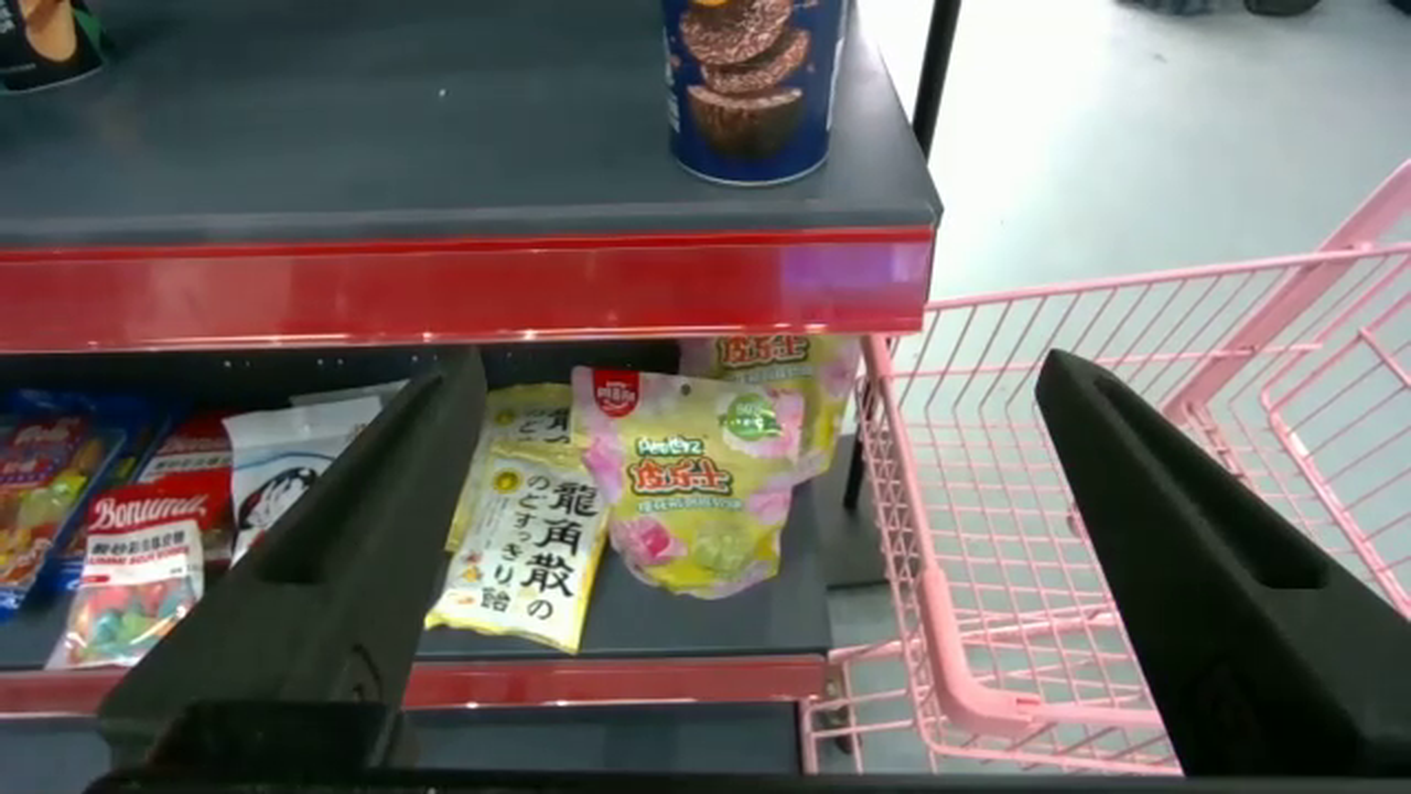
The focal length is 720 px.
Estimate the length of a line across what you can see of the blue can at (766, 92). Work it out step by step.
Actual size: about 6.0 cm
Edge pixels: (669, 92), (832, 92)
Apparent size = 832 - 669 = 163 px
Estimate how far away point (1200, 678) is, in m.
0.08
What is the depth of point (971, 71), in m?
2.37
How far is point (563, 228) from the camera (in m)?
0.27
